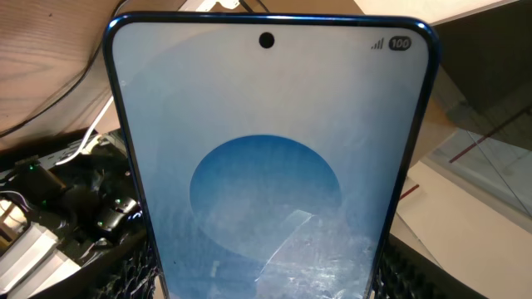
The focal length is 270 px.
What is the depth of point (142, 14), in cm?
6.0
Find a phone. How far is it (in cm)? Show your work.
Position in the image: (270, 102)
Endpoints: (129, 154), (409, 159)
Size in pixels = √((409 − 129)² + (159 − 154)²) = 280 px
Actual size ≈ 7.6 cm
Distance = focal length × actual size ÷ size in pixels = 270 × 7.6 ÷ 280 = 7.3 cm
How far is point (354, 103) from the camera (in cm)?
6.6
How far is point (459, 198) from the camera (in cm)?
234.1
